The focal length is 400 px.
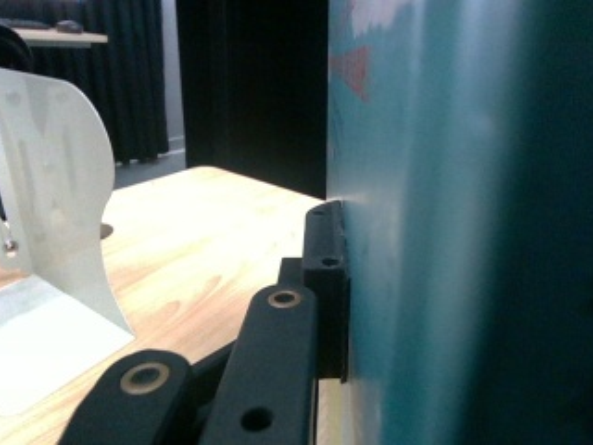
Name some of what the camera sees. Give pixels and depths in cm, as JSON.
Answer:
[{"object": "teal cover", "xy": [504, 230], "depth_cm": 4.0}]

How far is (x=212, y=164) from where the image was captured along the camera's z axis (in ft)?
4.860

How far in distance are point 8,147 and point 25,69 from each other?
3.125ft

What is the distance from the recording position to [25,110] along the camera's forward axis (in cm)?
27.9

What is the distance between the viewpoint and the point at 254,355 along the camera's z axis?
66 mm

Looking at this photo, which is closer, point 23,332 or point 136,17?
point 23,332

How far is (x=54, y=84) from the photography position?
0.250 meters

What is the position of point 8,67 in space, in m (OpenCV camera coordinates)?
(-0.716, -0.386, 1.045)

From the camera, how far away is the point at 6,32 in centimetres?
101.0

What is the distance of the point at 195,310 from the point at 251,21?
3.834 ft

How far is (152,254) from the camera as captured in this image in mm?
406

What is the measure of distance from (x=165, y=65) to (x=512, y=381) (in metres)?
2.477

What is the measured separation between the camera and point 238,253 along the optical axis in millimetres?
416

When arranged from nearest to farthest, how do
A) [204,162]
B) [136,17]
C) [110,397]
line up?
1. [110,397]
2. [204,162]
3. [136,17]

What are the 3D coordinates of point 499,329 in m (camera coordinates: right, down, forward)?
(0.022, 0.012, 0.042)

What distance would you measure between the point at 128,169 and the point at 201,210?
191.5cm

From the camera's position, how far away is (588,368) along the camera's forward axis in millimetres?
42

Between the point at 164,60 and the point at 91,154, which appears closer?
the point at 91,154
